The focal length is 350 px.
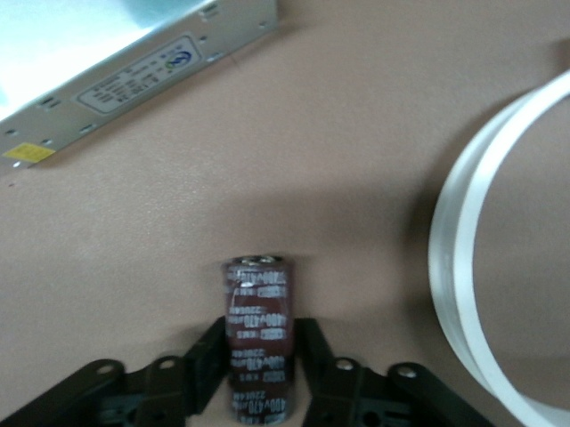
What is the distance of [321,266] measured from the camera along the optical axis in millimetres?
155

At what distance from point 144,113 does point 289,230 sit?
0.271 feet

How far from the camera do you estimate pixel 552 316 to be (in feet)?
0.511

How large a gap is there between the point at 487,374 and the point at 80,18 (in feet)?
0.638

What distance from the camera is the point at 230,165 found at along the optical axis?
0.503 ft

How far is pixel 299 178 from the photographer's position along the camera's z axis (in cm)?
15.4

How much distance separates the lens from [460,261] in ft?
0.426

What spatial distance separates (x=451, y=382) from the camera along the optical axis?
0.156 metres

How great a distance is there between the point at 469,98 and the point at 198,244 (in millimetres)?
138

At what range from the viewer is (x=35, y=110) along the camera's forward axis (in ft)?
0.391

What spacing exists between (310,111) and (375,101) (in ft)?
0.096

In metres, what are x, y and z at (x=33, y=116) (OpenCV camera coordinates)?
(-0.091, -0.036, 0.122)

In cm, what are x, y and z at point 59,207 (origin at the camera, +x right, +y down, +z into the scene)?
(-10.2, -0.4, 15.3)

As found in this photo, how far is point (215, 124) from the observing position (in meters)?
0.153

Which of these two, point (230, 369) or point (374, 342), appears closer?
point (230, 369)

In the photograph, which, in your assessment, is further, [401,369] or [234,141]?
[234,141]
